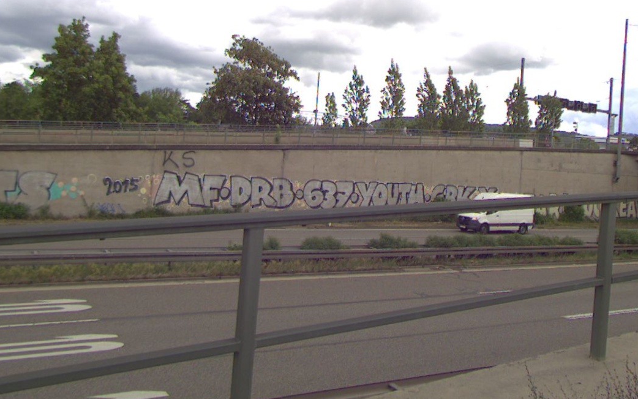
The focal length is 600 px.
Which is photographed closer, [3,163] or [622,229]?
[3,163]

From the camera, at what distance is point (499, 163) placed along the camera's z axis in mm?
47925

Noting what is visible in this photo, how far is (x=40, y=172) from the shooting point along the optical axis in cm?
3069

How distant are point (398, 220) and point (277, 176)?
8633 millimetres

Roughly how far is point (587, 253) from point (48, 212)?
2690cm

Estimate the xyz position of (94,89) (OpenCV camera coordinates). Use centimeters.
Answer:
(-1551, -731, 4138)

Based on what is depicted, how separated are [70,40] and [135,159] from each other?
41.4 ft

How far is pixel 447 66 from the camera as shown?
68.2 metres

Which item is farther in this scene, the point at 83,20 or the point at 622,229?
the point at 83,20

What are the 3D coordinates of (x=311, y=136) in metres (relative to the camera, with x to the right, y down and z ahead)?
(-0.58, -4.65, 46.00)

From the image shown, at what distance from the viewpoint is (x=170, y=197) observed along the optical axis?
34253 mm

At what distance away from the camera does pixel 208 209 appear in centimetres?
3498

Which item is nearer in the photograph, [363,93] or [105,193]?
[105,193]

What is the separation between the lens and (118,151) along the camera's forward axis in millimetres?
32507

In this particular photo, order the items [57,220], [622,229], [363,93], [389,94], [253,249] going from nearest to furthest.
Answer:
[253,249] < [57,220] < [622,229] < [389,94] < [363,93]

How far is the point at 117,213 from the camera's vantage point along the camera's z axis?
32.3 m

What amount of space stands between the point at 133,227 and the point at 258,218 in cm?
820

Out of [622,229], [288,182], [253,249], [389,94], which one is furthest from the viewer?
[389,94]

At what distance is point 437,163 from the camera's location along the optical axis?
44.4m

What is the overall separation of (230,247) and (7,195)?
15.7m

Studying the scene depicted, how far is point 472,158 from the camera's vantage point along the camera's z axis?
4628 centimetres

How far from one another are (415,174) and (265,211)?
40.2ft

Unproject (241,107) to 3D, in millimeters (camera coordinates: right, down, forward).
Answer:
(-6255, -7168, 48294)
